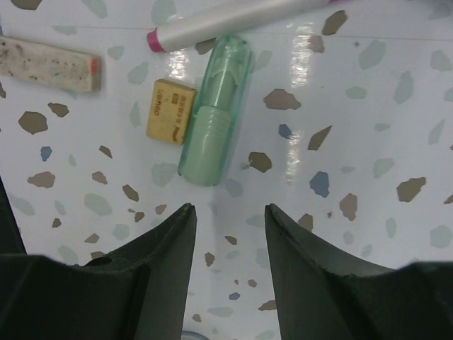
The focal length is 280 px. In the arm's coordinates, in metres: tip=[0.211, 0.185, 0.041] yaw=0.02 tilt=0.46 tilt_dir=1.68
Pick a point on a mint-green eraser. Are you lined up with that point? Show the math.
Mint-green eraser: at (216, 110)
Spot straight below the gripper: (232, 179)
Gap right in the image ≈ -0.008 m
Gap up in the image ≈ 0.047 m
Image right, in the arm's axes = (cos(yaw), sin(yaw)) = (cos(0.02), sin(0.02)) = (1.000, 0.020)
Image up, in the arm's axes = (-sin(yaw), cos(yaw)) = (-0.020, 1.000)
Move = gap right * image right + gap up * image up = -0.008 * (1.000, 0.020) + 0.047 * (-0.020, 1.000) = (-0.009, 0.047) m
Target = tip + move = (0.211, 0.185) + (-0.009, 0.047) = (0.202, 0.232) m
Length of the move = sqrt((-0.009)^2 + 0.047^2) = 0.048 m
Lined up (within 0.02 m)? 0.048 >= 0.02, so no
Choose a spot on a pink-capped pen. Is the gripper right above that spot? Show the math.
Pink-capped pen: at (233, 18)
Spot straight below the gripper: (232, 179)
Gap right in the image ≈ 0.002 m
Gap up in the image ≈ 0.092 m
Image right, in the arm's axes = (cos(yaw), sin(yaw)) = (cos(0.02), sin(0.02)) = (1.000, 0.020)
Image up, in the arm's axes = (-sin(yaw), cos(yaw)) = (-0.020, 1.000)
Move = gap right * image right + gap up * image up = 0.002 * (1.000, 0.020) + 0.092 * (-0.020, 1.000) = (0.000, 0.092) m
Target = tip + move = (0.211, 0.185) + (0.000, 0.092) = (0.211, 0.277) m
Length of the move = sqrt(0.000^2 + 0.092^2) = 0.092 m
Lined up (within 0.02 m)? 0.092 >= 0.02, so no
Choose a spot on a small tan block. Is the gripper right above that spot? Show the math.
Small tan block: at (170, 110)
Spot straight below the gripper: (232, 179)
Gap right in the image ≈ -0.033 m
Gap up in the image ≈ 0.047 m
Image right, in the arm's axes = (cos(yaw), sin(yaw)) = (cos(0.02), sin(0.02)) = (1.000, 0.020)
Image up, in the arm's axes = (-sin(yaw), cos(yaw)) = (-0.020, 1.000)
Move = gap right * image right + gap up * image up = -0.033 * (1.000, 0.020) + 0.047 * (-0.020, 1.000) = (-0.034, 0.046) m
Target = tip + move = (0.211, 0.185) + (-0.034, 0.046) = (0.177, 0.231) m
Length of the move = sqrt((-0.034)^2 + 0.046^2) = 0.057 m
Lined up (within 0.02 m)? 0.057 >= 0.02, so no
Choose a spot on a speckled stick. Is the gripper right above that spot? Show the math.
Speckled stick: at (46, 64)
Spot straight below the gripper: (232, 179)
Gap right in the image ≈ -0.099 m
Gap up in the image ≈ 0.071 m
Image right, in the arm's axes = (cos(yaw), sin(yaw)) = (cos(0.02), sin(0.02)) = (1.000, 0.020)
Image up, in the arm's axes = (-sin(yaw), cos(yaw)) = (-0.020, 1.000)
Move = gap right * image right + gap up * image up = -0.099 * (1.000, 0.020) + 0.071 * (-0.020, 1.000) = (-0.100, 0.069) m
Target = tip + move = (0.211, 0.185) + (-0.100, 0.069) = (0.111, 0.254) m
Length of the move = sqrt((-0.100)^2 + 0.069^2) = 0.121 m
Lined up (within 0.02 m)? 0.121 >= 0.02, so no
